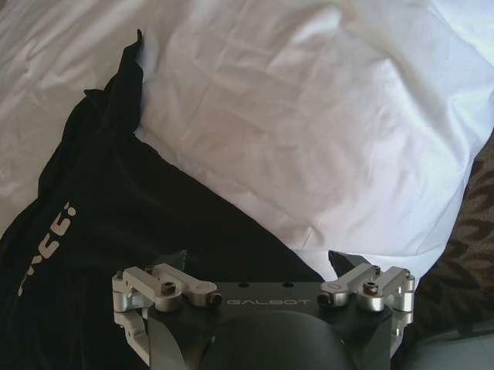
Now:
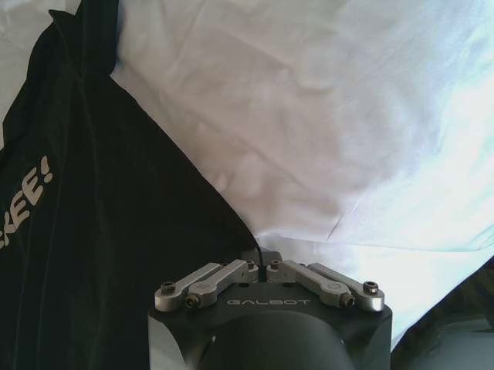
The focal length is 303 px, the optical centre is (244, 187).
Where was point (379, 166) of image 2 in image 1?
[332, 195]
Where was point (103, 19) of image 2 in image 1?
[132, 100]
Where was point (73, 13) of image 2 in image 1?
[102, 89]
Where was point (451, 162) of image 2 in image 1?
[379, 190]
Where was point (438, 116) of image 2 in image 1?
[367, 161]
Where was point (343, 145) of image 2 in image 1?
[307, 182]
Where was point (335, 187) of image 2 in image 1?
[305, 211]
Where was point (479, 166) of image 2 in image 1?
[399, 192]
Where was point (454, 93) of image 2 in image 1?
[374, 146]
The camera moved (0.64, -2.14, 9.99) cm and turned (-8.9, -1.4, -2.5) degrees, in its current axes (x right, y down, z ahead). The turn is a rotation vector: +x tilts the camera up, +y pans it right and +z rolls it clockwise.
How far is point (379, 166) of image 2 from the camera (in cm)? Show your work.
Match in image 1: (332, 195)
Lens distortion: small
Corrected for the turn = (332, 195) rotated by (8.9, 1.4, 2.5) degrees = (341, 152)
Parallax in x = 341 - 379 = -38 px
Pixels from centre = 341 - 244 = 97 px
Depth = (focal length * move right - pixels from centre * move ahead) / parallax = (303 * 0.64 - 97 * 9.99) / (-38) = (193.92 - 969.03) / (-38) = -775.11 / (-38) = 20.4 cm
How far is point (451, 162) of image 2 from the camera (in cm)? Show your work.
Match in image 1: (379, 190)
Lens distortion: small
Corrected for the turn = (379, 190) rotated by (8.9, 1.4, 2.5) degrees = (390, 149)
Parallax in x = 390 - 451 = -61 px
Pixels from centre = 390 - 244 = 146 px
Depth = (focal length * move right - pixels from centre * move ahead) / parallax = (303 * 0.64 - 146 * 9.99) / (-61) = (193.92 - 1458.54) / (-61) = -1264.62 / (-61) = 20.7 cm
